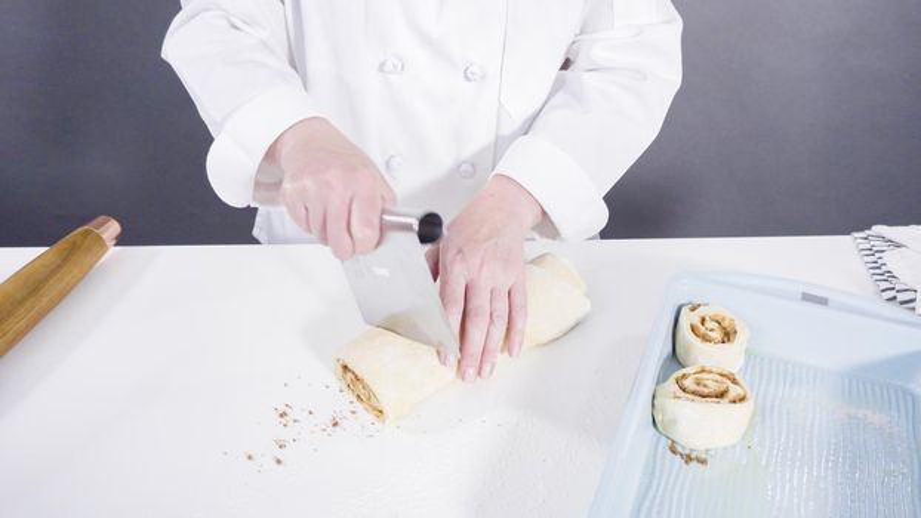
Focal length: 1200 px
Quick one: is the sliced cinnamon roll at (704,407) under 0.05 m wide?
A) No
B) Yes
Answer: A
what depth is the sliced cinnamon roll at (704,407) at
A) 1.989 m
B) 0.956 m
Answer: B
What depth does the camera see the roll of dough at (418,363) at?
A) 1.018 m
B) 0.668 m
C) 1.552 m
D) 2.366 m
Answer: A
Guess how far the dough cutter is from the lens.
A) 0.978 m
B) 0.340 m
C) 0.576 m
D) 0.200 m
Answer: A
